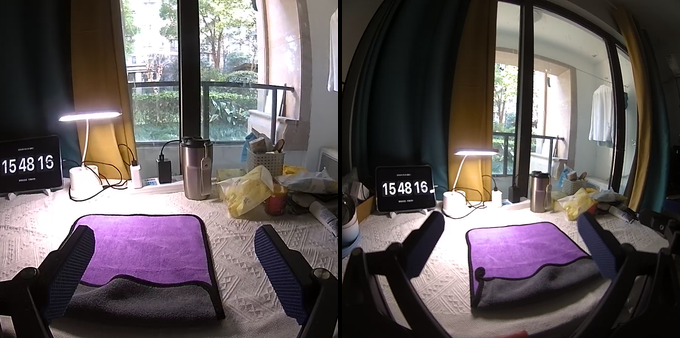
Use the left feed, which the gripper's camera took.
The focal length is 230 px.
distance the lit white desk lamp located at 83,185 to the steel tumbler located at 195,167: 0.345 m
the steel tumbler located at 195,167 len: 0.173 m
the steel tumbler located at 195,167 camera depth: 0.594 m
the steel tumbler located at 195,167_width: 0.083 m
